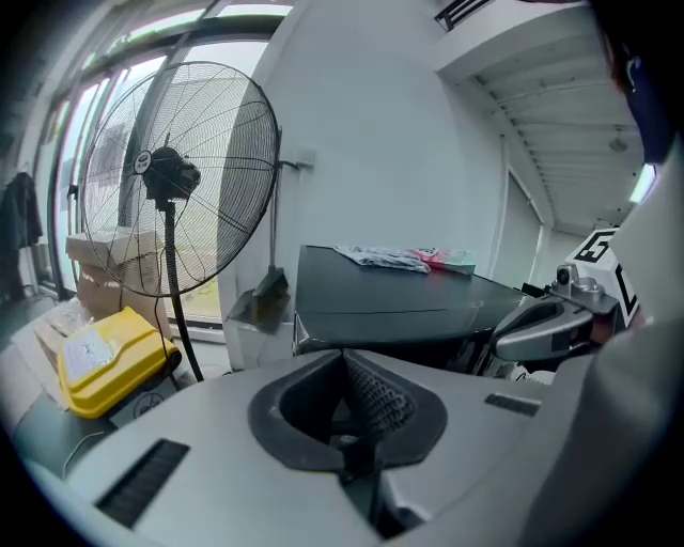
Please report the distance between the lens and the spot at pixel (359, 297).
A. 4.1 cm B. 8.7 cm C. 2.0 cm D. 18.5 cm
D.
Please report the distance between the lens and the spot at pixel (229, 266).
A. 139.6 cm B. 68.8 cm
B.
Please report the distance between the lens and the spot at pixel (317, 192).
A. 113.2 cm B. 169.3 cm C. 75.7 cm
C.
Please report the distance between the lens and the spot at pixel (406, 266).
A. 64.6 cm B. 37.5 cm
B.
